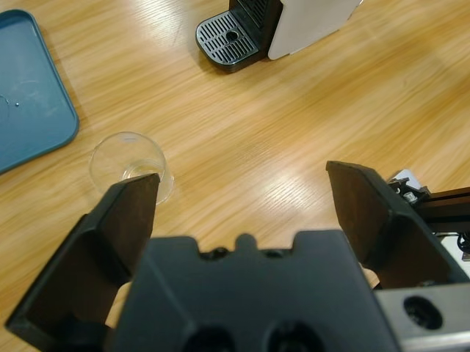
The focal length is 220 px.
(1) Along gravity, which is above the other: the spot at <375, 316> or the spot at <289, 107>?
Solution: the spot at <375, 316>
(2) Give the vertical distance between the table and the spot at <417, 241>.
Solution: 24.7cm
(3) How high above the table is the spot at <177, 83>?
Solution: 0.0cm
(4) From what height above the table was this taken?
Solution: 30.7cm
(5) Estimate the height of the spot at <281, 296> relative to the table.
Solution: 26.1cm
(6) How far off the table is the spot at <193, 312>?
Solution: 26.0cm
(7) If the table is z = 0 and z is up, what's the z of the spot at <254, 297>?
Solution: 26.0cm
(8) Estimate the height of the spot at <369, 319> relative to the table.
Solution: 26.8cm
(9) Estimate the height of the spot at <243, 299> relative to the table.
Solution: 26.0cm
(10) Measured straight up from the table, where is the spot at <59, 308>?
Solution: 23.5cm
